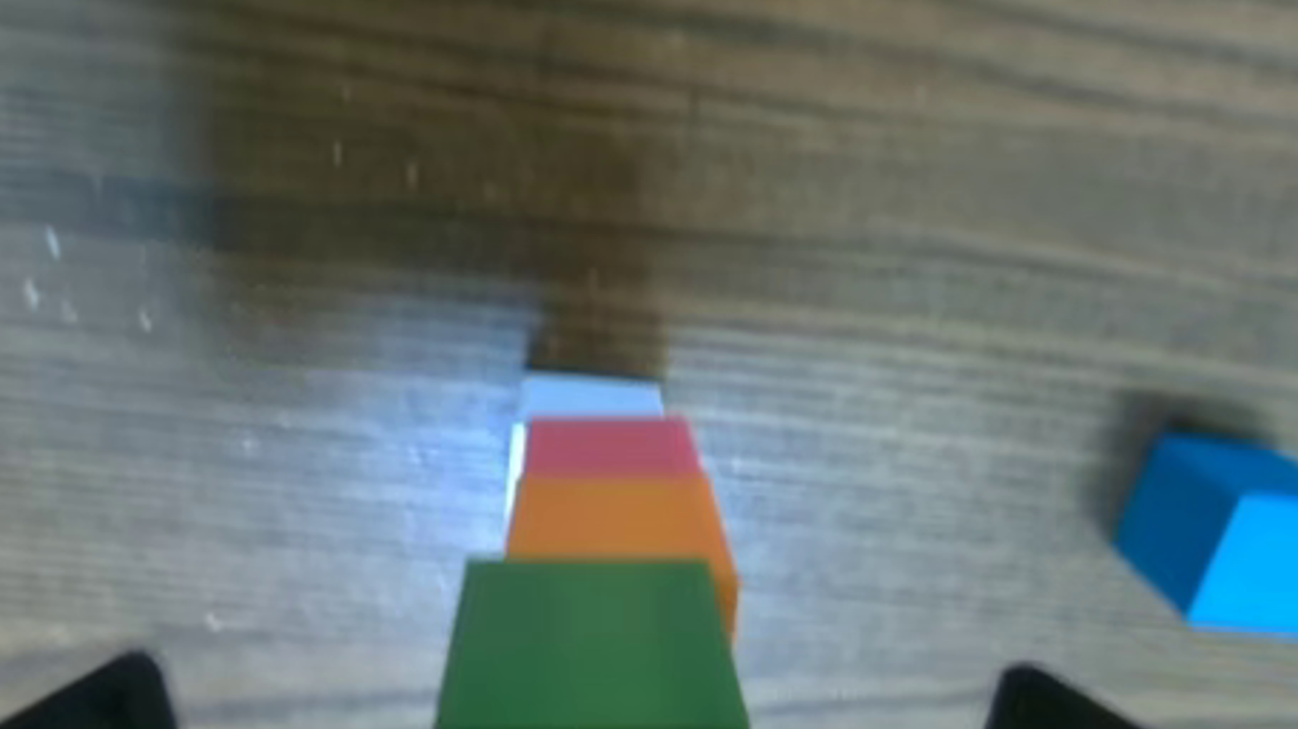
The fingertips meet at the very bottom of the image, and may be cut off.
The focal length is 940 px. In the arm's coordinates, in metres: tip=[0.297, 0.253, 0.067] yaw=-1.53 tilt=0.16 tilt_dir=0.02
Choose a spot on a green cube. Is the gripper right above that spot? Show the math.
Green cube: pixel (593, 716)
Where the gripper would land: (576, 711)
Error right in the picture ≈ 0.002 m
Error up in the picture ≈ 0.014 m
Picture right, in the arm's axes = (cos(yaw), sin(yaw)) = (cos(-1.53), sin(-1.53)) = (0.041, -0.999)
Picture up, in the arm's axes = (-sin(yaw), cos(yaw)) = (0.999, 0.041)
Move = error right × picture right + error up × picture up = 0.002 × (0.041, -0.999) + 0.014 × (0.999, 0.041) = (0.014, -0.001) m
New position = tip + move = (0.297, 0.253) + (0.014, -0.001) = (0.311, 0.252) m
Distance to move = √(0.014² + (-0.001)²) = 0.014 m
Lined up (within 0.02 m)? 0.014 < 0.02, so yes
